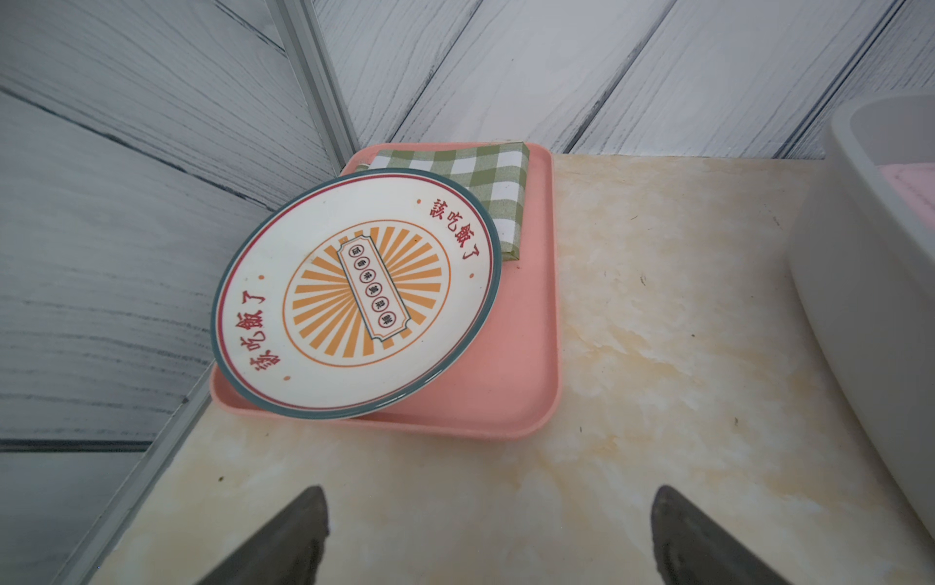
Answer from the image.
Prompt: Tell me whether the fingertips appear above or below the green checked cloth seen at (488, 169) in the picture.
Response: below

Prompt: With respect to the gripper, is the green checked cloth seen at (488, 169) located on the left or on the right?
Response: right

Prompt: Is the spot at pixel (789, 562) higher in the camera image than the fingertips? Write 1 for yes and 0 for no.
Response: 0

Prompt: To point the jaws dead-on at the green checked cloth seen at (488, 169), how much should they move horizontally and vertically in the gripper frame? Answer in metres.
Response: right 0.012; up 0.056

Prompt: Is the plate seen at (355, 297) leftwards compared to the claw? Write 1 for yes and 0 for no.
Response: 1

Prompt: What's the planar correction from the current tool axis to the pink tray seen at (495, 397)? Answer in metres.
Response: right 0.011; down 0.046

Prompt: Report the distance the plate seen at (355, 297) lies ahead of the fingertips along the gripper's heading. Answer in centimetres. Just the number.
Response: 15.2

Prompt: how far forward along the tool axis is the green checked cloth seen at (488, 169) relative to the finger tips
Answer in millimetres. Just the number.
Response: 278

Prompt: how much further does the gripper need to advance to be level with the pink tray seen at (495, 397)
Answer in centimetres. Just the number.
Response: 9.0

